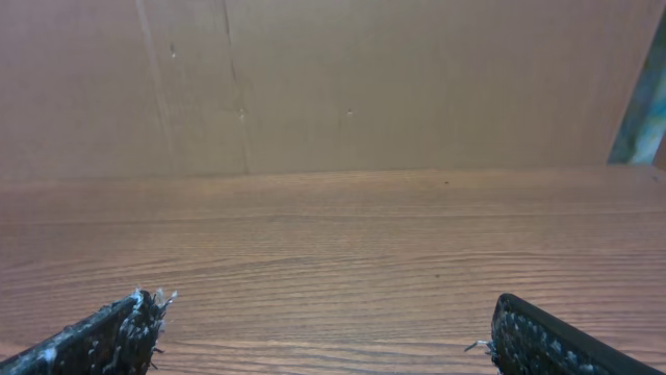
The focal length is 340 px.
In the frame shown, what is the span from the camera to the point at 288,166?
63.9 centimetres

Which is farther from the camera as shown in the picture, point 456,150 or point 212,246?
point 456,150

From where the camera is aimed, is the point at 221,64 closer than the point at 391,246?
No

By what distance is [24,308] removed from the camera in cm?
35.2

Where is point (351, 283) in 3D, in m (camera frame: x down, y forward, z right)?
(0.106, 0.365, 0.023)

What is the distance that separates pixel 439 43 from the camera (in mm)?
537

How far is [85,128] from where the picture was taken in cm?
62.1

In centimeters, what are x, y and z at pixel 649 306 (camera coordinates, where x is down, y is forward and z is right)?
(11.4, 31.7, 30.2)

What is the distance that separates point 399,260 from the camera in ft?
1.293

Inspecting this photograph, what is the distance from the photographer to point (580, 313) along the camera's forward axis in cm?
31.3

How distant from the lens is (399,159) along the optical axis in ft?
2.052

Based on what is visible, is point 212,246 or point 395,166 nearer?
point 212,246

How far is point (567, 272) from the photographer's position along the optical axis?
0.363 meters

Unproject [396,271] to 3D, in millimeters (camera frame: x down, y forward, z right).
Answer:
(96, 379, 75)

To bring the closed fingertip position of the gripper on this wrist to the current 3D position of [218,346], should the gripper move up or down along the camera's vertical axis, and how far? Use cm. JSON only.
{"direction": "down", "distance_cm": 10.8}

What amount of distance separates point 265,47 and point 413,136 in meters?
0.295

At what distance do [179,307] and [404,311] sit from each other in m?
0.227

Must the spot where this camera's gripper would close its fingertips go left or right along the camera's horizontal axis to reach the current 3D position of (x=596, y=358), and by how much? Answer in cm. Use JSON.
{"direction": "right", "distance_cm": 4.9}

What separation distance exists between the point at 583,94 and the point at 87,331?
2.332 ft

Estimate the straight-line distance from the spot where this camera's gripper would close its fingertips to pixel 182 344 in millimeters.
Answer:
271

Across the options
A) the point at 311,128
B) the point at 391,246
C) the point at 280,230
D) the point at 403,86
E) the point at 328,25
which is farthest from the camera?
the point at 311,128

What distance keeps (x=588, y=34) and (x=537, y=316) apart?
629 millimetres

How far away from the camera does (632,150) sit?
0.604 metres

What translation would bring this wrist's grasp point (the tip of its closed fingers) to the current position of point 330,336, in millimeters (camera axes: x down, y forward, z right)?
(101, 209, 0)

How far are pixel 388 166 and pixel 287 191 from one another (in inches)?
7.70

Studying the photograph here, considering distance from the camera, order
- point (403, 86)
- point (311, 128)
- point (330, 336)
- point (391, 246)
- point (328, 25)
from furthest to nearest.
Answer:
point (311, 128) → point (403, 86) → point (328, 25) → point (391, 246) → point (330, 336)

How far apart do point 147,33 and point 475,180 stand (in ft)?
1.965
